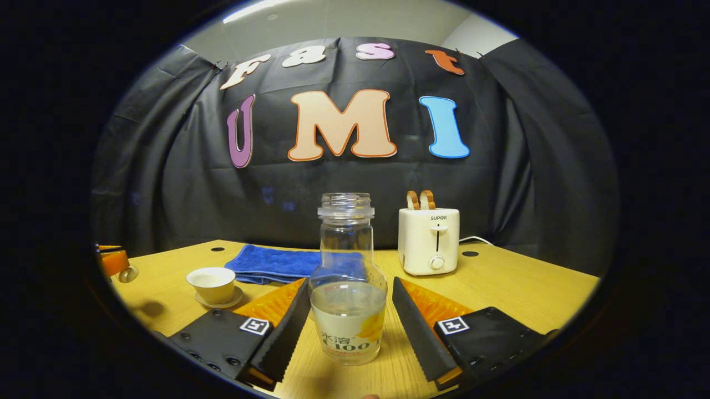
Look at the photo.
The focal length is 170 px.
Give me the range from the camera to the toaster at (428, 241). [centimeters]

The toaster at (428, 241) lies at roughly 31.1 centimeters from the camera.

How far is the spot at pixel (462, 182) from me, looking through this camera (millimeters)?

The spot at pixel (462, 182) lies at roughly 495 millimeters from the camera.

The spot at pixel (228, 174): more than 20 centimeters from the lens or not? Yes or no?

yes

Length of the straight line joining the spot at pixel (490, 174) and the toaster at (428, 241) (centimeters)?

As the crow flies, the spot at pixel (490, 174) to the toaster at (428, 241) is 49.2 centimeters.

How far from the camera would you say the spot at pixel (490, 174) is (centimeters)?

The spot at pixel (490, 174) has a depth from the camera of 48.0 centimeters.

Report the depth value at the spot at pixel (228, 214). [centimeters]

The spot at pixel (228, 214) lies at roughly 55.5 centimeters from the camera.

